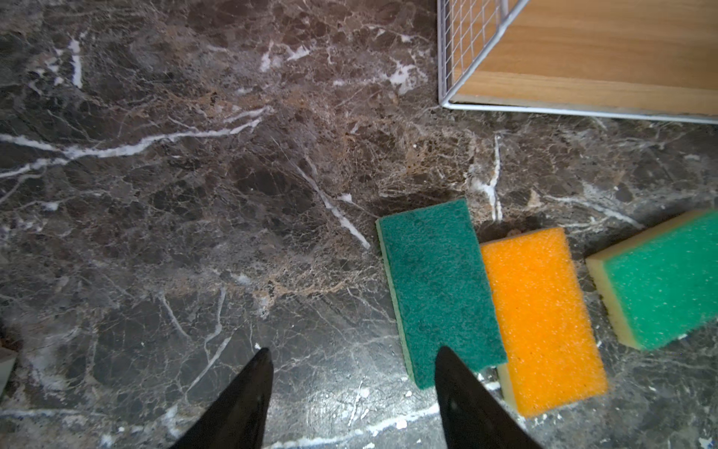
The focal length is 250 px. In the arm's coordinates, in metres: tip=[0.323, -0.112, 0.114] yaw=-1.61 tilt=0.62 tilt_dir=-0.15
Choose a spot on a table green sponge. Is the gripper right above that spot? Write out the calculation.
Table green sponge: pixel (637, 283)
Spot straight below the gripper: (338, 308)
Offset right in the image: about 0.231 m
Offset up in the image: about 0.017 m
Image right, in the arm's axes = (cos(yaw), sin(yaw)) = (cos(-1.61), sin(-1.61)) = (-0.039, -0.999)
Image up, in the arm's axes = (-sin(yaw), cos(yaw)) = (0.999, -0.039)
Move = offset right * image right + offset up * image up = 0.231 * (-0.039, -0.999) + 0.017 * (0.999, -0.039) = (0.008, -0.231) m
New position = tip + move = (0.323, -0.112) + (0.008, -0.231) = (0.331, -0.343) m
Distance to move = sqrt(0.008^2 + (-0.231)^2) = 0.231 m
Lined up (within 0.02 m)? 0.231 >= 0.02, so no
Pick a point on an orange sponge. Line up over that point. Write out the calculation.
Orange sponge: pixel (552, 373)
Spot straight below the gripper: (338, 308)
Offset right in the image: about 0.156 m
Offset up in the image: about -0.042 m
Image right, in the arm's axes = (cos(yaw), sin(yaw)) = (cos(-1.61), sin(-1.61)) = (-0.039, -0.999)
Image up, in the arm's axes = (-sin(yaw), cos(yaw)) = (0.999, -0.039)
Move = offset right * image right + offset up * image up = 0.156 * (-0.039, -0.999) + (-0.042) * (0.999, -0.039) = (-0.048, -0.154) m
New position = tip + move = (0.323, -0.112) + (-0.048, -0.154) = (0.275, -0.266) m
Distance to move = sqrt((-0.048)^2 + (-0.154)^2) = 0.161 m
Lined up before the move (within 0.02 m)? 0.161 >= 0.02, so no
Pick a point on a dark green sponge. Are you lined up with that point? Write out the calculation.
Dark green sponge: pixel (439, 289)
Spot straight below the gripper: (338, 308)
Offset right in the image: about 0.073 m
Offset up in the image: about 0.015 m
Image right, in the arm's axes = (cos(yaw), sin(yaw)) = (cos(-1.61), sin(-1.61)) = (-0.039, -0.999)
Image up, in the arm's axes = (-sin(yaw), cos(yaw)) = (0.999, -0.039)
Move = offset right * image right + offset up * image up = 0.073 * (-0.039, -0.999) + 0.015 * (0.999, -0.039) = (0.012, -0.074) m
New position = tip + move = (0.323, -0.112) + (0.012, -0.074) = (0.335, -0.186) m
Distance to move = sqrt(0.012^2 + (-0.074)^2) = 0.075 m
Lined up (within 0.02 m)? 0.075 >= 0.02, so no
